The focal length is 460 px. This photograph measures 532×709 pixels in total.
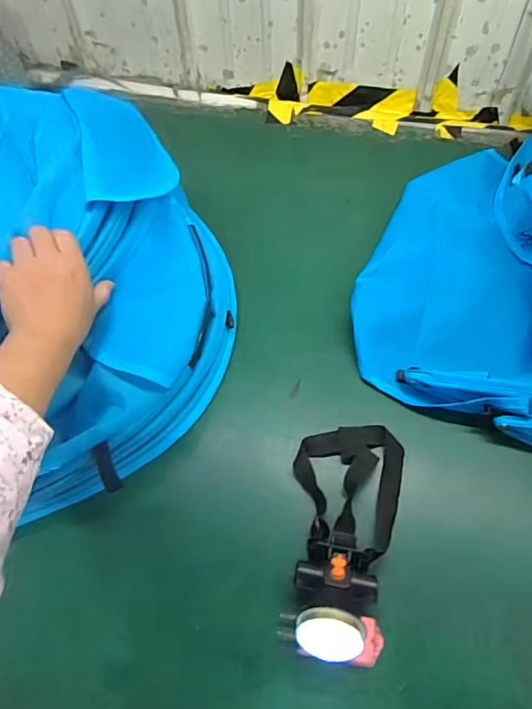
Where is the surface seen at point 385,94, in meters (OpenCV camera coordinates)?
(0.212, -0.459, 0.828)

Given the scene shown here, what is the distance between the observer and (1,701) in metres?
0.381

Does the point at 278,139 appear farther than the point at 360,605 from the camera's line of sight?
Yes

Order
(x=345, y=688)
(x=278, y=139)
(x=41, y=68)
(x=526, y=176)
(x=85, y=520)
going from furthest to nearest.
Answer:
(x=41, y=68) → (x=278, y=139) → (x=526, y=176) → (x=85, y=520) → (x=345, y=688)

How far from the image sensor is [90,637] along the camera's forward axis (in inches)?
16.52

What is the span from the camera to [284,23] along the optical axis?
773 millimetres

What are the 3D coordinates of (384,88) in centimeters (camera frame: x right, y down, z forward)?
(20.7, -46.3, 81.8)

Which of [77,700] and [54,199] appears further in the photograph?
[54,199]

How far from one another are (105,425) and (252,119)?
0.632 metres

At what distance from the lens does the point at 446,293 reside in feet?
1.927

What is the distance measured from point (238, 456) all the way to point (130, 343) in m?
0.166

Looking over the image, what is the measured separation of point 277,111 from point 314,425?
2.003 ft

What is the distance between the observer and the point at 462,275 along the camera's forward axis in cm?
59.6

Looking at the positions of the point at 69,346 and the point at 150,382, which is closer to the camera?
the point at 69,346

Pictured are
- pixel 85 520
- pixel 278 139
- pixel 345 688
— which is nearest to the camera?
pixel 345 688

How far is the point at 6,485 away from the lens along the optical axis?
314 mm

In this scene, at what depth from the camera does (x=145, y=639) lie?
0.420 metres

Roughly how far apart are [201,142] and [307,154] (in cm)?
18.5

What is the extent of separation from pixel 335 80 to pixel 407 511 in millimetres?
734

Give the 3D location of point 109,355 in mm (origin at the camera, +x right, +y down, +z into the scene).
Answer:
(-159, 1, 474)

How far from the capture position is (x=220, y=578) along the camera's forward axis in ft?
1.450

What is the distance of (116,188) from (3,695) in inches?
18.91

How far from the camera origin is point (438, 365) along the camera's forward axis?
1.821ft
